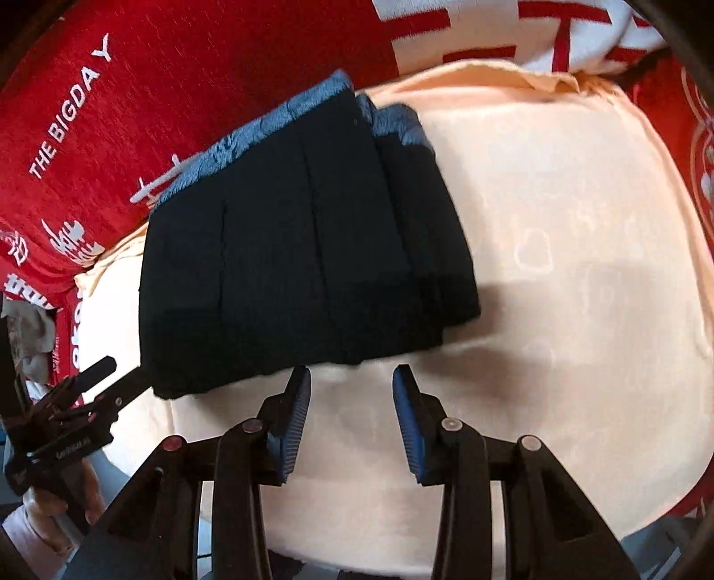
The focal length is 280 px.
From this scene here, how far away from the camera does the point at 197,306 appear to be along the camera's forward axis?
0.170 meters

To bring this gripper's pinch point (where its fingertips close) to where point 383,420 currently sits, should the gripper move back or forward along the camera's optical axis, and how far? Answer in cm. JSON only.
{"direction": "forward", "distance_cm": 4.3}

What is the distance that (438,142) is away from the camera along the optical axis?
183 millimetres

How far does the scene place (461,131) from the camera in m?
0.176

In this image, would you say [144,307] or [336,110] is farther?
[144,307]

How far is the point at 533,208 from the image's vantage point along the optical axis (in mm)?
152

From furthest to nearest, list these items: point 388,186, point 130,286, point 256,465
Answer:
point 130,286, point 388,186, point 256,465

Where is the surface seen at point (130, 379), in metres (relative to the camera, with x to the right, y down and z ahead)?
(-0.157, 0.054, 0.144)

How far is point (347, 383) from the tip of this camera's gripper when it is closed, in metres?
0.059

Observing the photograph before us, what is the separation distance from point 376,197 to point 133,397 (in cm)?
20.5

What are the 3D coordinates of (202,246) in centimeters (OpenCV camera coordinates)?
(-10.7, -4.1, 17.5)

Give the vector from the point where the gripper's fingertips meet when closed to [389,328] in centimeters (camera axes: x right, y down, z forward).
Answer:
(1.7, -2.5, -0.1)

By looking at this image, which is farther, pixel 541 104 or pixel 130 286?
pixel 130 286

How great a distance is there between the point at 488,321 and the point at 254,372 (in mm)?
153

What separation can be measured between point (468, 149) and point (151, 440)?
1.710 ft

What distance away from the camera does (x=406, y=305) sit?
0.408 feet

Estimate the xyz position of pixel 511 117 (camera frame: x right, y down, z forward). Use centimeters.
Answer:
(13.3, -15.5, 16.1)

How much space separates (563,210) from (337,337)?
0.177 metres

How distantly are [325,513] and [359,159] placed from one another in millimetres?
258

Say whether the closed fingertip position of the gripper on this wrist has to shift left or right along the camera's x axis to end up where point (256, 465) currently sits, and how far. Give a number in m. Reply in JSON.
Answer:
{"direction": "left", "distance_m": 0.026}

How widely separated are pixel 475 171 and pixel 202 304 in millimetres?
216

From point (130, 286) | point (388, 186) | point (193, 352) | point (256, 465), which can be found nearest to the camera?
point (256, 465)

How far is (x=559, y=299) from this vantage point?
5.52 inches

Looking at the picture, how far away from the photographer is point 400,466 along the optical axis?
0.163m

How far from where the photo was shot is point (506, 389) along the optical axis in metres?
0.147

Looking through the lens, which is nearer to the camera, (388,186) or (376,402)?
(388,186)

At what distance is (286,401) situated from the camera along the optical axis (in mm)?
90
